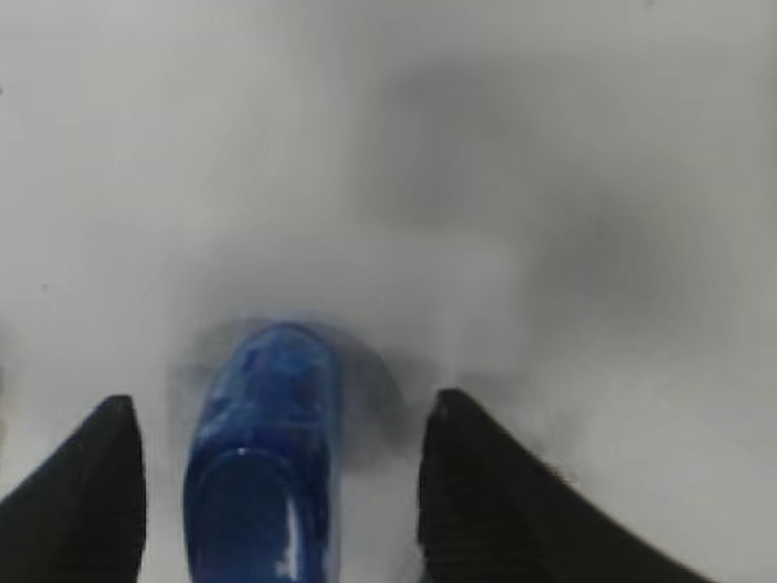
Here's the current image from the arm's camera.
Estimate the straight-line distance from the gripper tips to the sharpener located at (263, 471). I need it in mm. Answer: 27
